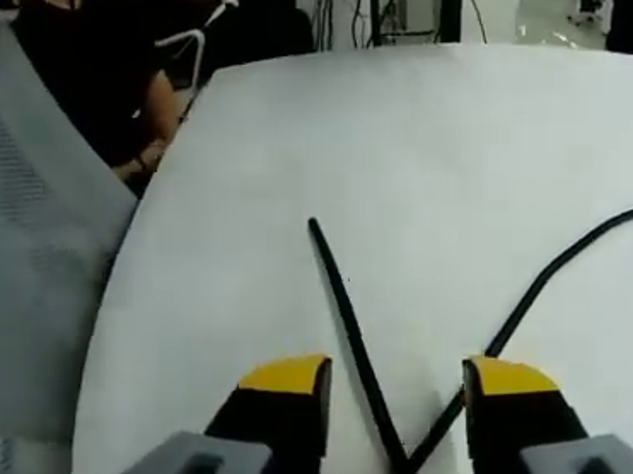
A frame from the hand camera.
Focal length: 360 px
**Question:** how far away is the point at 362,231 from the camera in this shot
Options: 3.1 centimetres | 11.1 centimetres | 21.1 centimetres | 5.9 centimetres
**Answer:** 21.1 centimetres

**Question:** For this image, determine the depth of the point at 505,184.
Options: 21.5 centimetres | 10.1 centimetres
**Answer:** 21.5 centimetres

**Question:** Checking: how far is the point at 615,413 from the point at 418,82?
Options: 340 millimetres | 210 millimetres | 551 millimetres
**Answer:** 340 millimetres

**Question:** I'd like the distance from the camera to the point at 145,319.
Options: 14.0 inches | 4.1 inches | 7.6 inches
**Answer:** 7.6 inches

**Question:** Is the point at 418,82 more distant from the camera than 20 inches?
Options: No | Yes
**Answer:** No

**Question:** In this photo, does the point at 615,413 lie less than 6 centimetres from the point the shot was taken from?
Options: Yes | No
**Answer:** No

